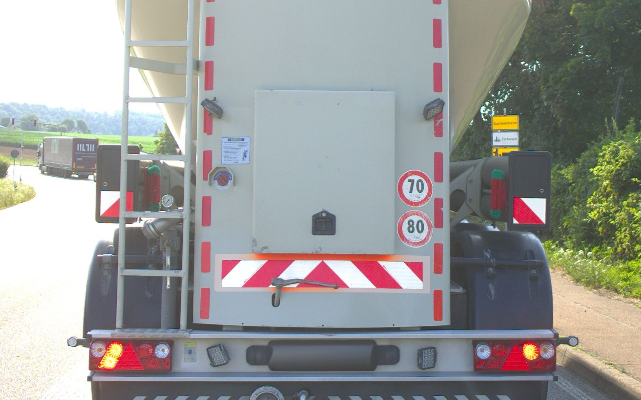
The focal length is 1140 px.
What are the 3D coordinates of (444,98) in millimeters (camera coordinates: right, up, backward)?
(669, 513, -6085)

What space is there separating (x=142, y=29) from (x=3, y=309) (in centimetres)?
726

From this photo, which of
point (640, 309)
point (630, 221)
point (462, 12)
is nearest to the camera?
point (462, 12)

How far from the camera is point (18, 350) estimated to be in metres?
9.99

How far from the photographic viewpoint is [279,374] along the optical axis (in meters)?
5.88

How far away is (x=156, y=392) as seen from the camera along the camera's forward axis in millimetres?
5838

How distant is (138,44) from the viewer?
6677 millimetres

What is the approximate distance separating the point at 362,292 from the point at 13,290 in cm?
1015

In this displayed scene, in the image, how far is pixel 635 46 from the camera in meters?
27.0

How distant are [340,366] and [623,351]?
451 cm

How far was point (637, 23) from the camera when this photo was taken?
26126 mm

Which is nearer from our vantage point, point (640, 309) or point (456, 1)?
point (456, 1)

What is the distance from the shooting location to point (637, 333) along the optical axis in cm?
1091

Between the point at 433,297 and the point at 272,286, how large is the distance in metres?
0.85

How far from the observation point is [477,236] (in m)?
7.72

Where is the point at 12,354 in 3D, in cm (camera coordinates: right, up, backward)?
(-262, -135, -982)

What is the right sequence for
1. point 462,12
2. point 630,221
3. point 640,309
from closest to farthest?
point 462,12 < point 640,309 < point 630,221

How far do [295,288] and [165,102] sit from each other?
4.16 feet

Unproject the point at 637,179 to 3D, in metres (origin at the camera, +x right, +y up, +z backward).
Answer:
(5.06, 0.26, -18.12)

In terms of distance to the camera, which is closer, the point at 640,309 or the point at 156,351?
the point at 156,351

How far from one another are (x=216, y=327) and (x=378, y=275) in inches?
34.9

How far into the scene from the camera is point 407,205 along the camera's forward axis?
6.01 m

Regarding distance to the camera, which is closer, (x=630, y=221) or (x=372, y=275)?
(x=372, y=275)
